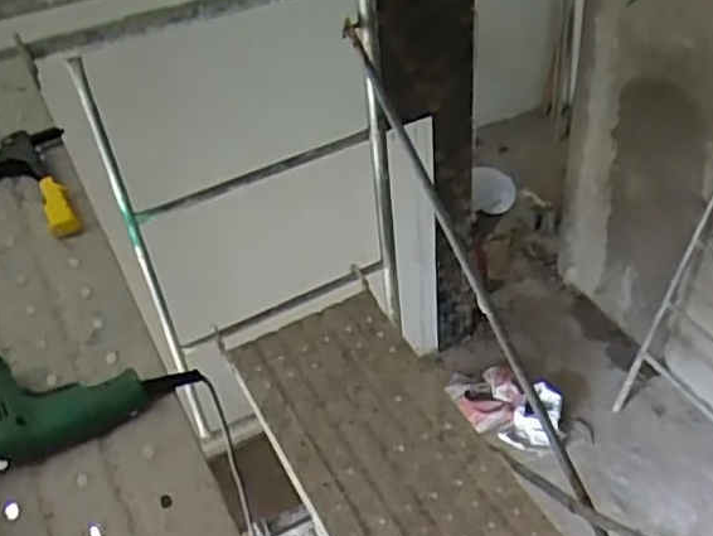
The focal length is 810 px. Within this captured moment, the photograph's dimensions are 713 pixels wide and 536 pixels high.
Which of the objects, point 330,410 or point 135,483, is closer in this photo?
point 135,483

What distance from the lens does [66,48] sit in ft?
4.531

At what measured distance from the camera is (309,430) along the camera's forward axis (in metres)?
1.724

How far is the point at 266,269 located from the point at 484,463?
0.674m

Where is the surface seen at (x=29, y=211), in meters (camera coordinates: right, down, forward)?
(-0.406, -0.071, 1.036)

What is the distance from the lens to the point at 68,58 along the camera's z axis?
1.395 meters

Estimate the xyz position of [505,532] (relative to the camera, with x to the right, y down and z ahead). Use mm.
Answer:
(287, 508, 1532)

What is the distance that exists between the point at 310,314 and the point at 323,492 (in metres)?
0.458

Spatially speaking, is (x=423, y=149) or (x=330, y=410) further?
(x=423, y=149)

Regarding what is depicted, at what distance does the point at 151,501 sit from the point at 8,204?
50.0cm

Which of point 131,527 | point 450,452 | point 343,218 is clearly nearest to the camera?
point 131,527

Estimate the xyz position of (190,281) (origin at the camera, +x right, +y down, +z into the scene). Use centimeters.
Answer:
(-37.1, 3.1, 184.6)

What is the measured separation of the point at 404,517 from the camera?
5.170 ft

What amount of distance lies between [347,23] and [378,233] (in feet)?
1.691

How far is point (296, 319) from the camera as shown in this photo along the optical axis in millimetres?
1923

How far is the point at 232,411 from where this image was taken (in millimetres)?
2027

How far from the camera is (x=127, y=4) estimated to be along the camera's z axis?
5.833 ft

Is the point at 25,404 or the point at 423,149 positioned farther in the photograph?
the point at 423,149

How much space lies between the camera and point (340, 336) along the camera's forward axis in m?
1.868

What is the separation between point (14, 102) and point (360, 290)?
949mm

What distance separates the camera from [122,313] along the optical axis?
0.923m

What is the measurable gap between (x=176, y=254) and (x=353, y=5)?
64.4 cm

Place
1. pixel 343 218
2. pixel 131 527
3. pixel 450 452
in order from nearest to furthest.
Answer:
pixel 131 527
pixel 450 452
pixel 343 218
